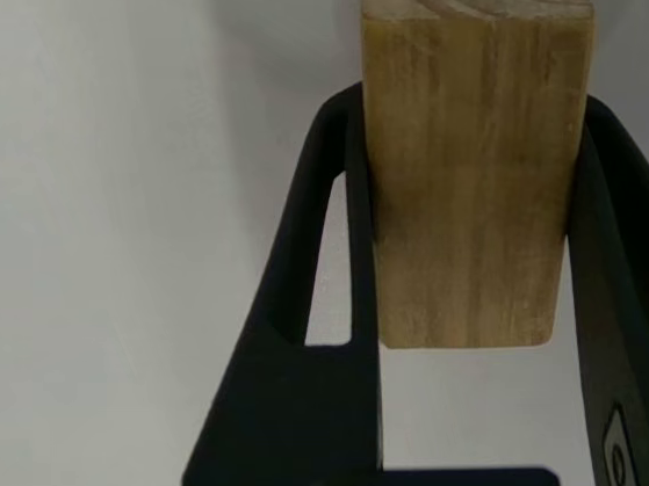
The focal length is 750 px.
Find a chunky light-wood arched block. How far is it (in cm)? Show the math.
Location: (475, 145)
Edges: (367, 143), (579, 143)
Span in the image = 579 - 367 = 212 px
Actual span: about 2.9 cm
Depth = focal length * actual span / span in the image = 750 * 2.9 / 212 = 10.3 cm
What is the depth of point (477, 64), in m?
0.094
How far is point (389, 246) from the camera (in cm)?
11.0
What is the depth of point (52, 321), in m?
0.163
